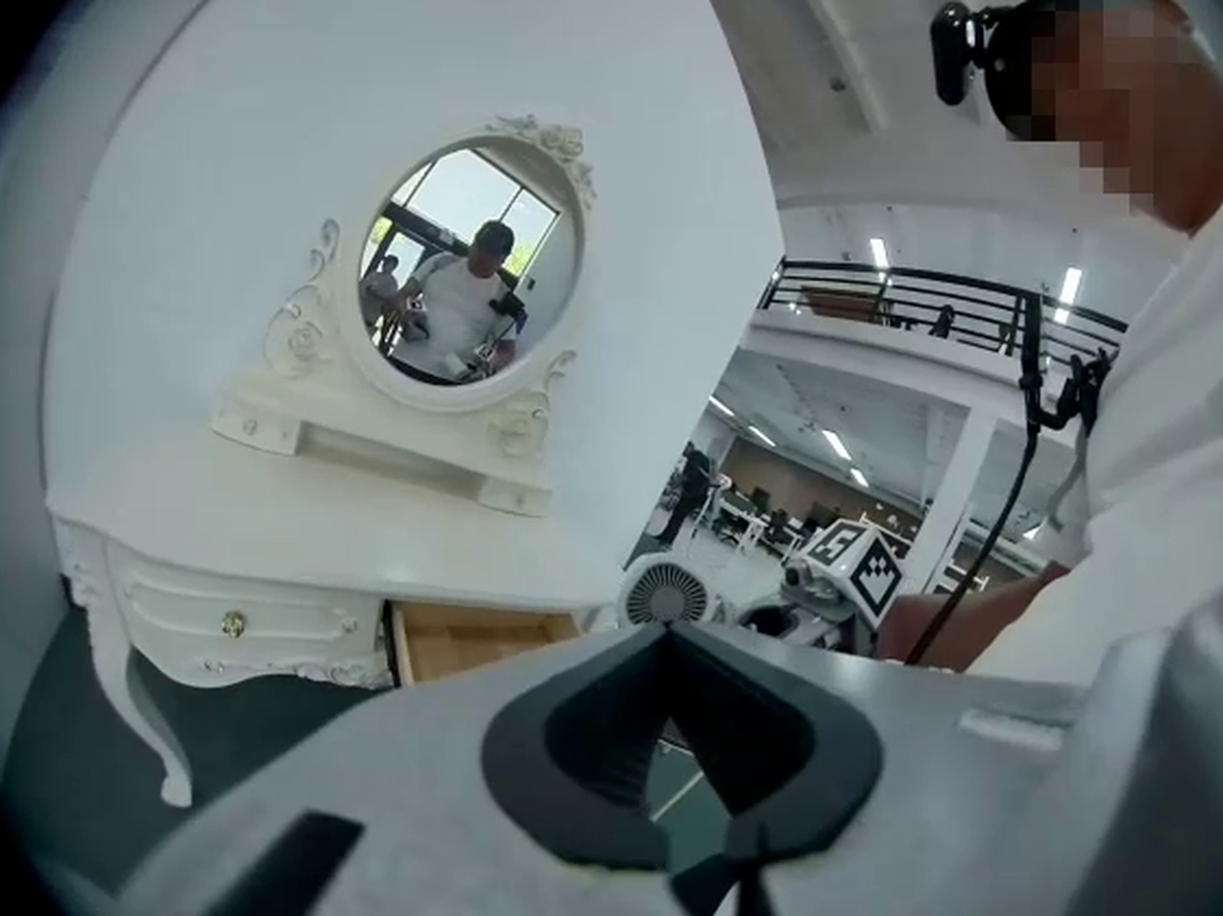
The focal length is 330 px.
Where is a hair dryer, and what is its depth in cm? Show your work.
Pixel: (660, 595)
Edge pixels: (621, 590), (708, 584)
Apparent size = sqrt((708 - 621)**2 + (590 - 584)**2) = 87 px
True size ~ 6.5 cm
Distance from the camera = focal length * true size / apparent size = 330 * 6.5 / 87 = 24.7 cm
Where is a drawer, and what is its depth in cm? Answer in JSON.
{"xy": [462, 645], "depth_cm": 47.7}
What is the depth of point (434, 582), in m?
0.41
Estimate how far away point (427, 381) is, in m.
0.65
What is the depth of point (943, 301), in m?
2.61
